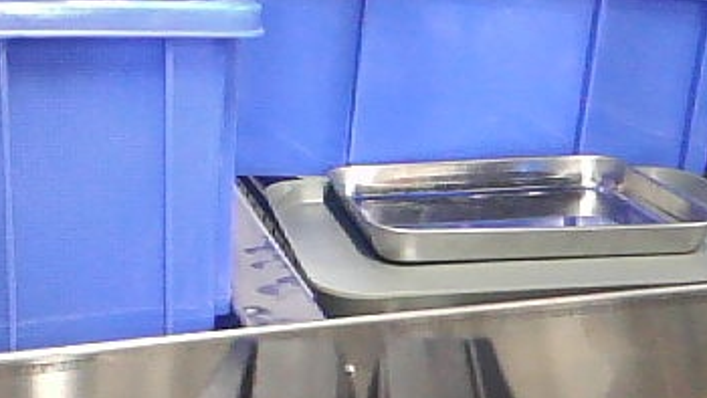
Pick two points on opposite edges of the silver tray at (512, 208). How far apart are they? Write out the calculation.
Real size ≈ 24.1 cm
Edge pixels: (347, 216), (692, 201)
Size in pixels = √((692 − 347)² + (216 − 201)²) = 345 px
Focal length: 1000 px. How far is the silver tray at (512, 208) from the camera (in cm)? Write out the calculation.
Distance = focal length × real size / size in pixels = 1000 × 24.1 / 345 = 69.9 cm
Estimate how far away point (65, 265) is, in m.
0.44
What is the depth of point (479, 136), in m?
0.81
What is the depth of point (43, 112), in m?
0.42
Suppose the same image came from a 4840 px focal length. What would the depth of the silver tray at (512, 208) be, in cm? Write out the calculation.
Distance = focal length × real size / size in pixels = 4840 × 24.1 / 345 = 338.1 cm
